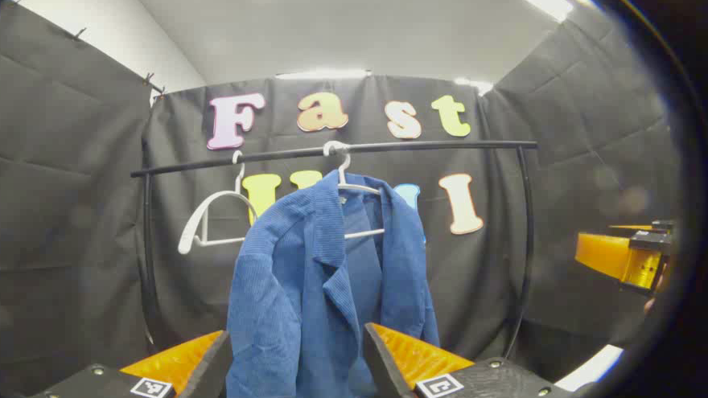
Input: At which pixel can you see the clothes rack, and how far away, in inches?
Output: (336, 149), 19.2 inches
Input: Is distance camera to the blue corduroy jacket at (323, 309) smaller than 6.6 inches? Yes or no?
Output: no
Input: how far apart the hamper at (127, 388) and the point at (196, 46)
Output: not in the image
